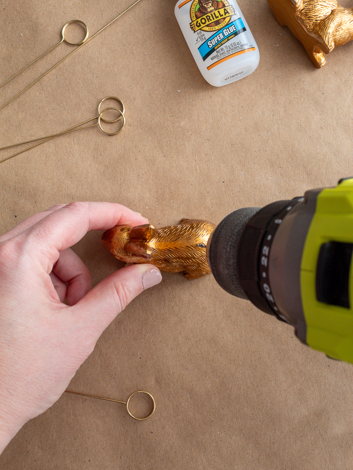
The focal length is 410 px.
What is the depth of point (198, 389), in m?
0.303
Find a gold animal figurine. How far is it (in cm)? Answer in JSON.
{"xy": [163, 246], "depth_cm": 27.1}
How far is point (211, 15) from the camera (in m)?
0.301
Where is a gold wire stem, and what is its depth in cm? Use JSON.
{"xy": [123, 402], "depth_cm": 30.1}
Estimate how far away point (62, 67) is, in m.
0.327
